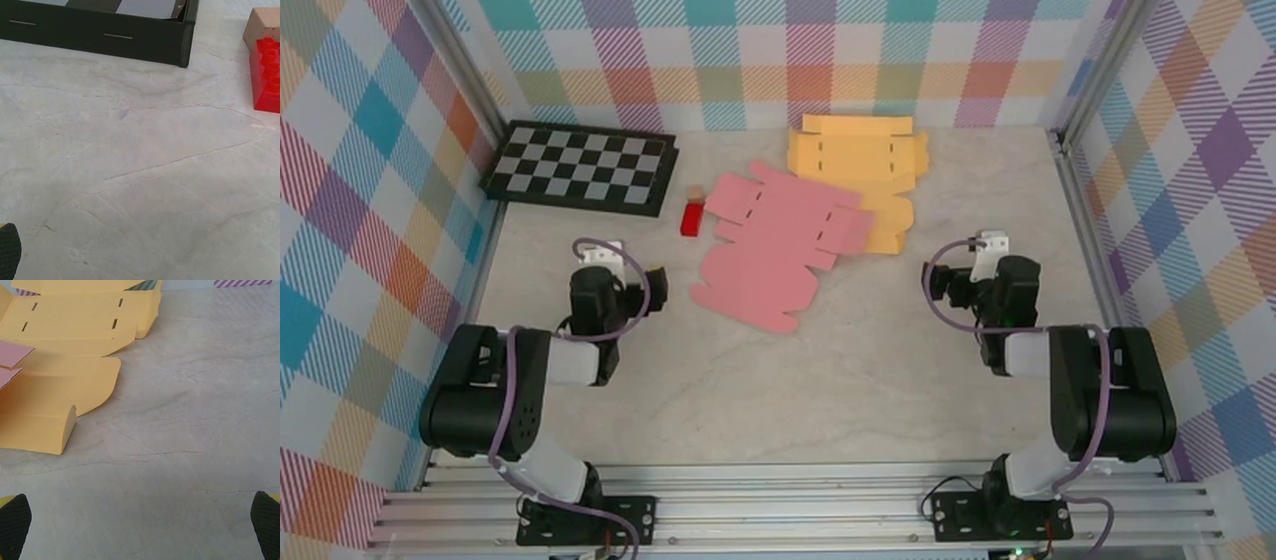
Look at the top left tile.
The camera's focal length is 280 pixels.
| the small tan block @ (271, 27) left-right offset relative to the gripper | Right 3.8 inches. |
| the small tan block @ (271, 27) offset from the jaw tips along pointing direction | 6.7 inches. |
